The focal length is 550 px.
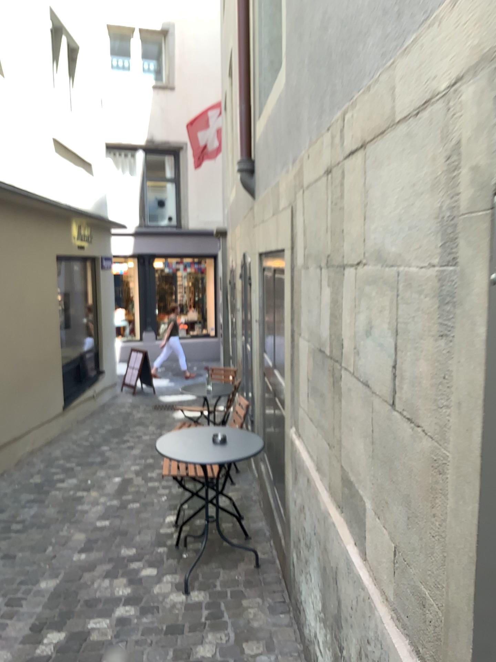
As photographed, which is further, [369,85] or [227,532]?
[227,532]

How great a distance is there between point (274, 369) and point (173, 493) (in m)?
1.51

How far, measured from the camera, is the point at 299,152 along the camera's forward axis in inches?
89.2

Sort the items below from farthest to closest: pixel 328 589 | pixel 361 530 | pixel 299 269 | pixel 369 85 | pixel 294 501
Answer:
pixel 294 501 → pixel 299 269 → pixel 328 589 → pixel 361 530 → pixel 369 85

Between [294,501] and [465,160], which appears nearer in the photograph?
[465,160]

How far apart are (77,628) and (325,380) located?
176cm

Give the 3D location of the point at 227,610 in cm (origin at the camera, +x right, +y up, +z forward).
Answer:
(-10, -135, 266)

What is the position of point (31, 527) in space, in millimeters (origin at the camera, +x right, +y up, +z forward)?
(-1510, -1373, 3830)

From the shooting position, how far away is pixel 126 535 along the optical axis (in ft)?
12.0

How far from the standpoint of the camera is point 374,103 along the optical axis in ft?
4.19

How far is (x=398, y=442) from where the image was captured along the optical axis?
46.1 inches

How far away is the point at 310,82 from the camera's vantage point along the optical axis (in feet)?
6.68

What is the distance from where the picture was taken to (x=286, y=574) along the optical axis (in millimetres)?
2680

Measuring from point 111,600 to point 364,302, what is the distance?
226 cm

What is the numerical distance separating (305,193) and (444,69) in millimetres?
1287

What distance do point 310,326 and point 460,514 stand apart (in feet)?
4.29

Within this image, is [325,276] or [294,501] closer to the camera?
[325,276]

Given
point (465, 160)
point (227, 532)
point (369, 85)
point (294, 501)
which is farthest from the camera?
point (227, 532)

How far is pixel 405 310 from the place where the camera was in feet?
3.66

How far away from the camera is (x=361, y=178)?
1.40m

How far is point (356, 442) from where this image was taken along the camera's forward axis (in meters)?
1.51

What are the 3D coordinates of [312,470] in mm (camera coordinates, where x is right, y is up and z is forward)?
(242, -539, 2109)

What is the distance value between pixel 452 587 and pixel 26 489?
4.47 metres
